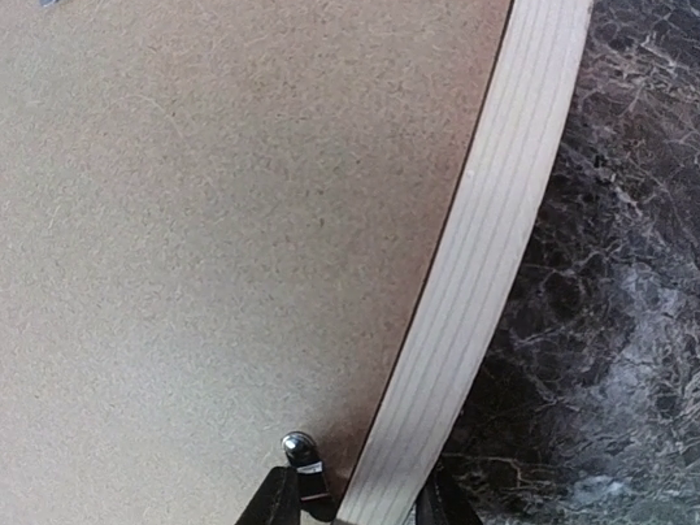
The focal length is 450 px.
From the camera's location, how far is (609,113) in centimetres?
8.3

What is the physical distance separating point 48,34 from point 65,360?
0.10m

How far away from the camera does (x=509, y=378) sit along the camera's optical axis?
0.310 ft

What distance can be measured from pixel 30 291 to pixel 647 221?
0.16 meters

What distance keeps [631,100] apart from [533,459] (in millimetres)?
87

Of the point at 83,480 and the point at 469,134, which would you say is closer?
the point at 469,134

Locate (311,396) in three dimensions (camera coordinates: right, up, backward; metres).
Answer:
(-0.009, -0.030, -0.096)

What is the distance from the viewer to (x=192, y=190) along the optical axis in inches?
3.82

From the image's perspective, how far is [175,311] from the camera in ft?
0.33

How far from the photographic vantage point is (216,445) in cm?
10.2

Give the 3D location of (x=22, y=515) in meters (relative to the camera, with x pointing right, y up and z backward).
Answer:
(-0.129, -0.099, -0.122)

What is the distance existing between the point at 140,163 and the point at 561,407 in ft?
0.38

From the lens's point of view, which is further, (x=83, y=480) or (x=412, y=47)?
(x=83, y=480)

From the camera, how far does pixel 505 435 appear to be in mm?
96

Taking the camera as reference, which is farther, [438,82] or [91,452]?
[91,452]

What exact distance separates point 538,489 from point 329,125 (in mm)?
100

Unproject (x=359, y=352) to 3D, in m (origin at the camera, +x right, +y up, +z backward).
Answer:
(0.002, -0.019, -0.094)

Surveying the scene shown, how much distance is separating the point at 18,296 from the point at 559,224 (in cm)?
14.9

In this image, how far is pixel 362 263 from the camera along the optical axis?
92mm

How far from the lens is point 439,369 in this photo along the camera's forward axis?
77 mm

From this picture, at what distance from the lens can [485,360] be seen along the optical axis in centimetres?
9.6
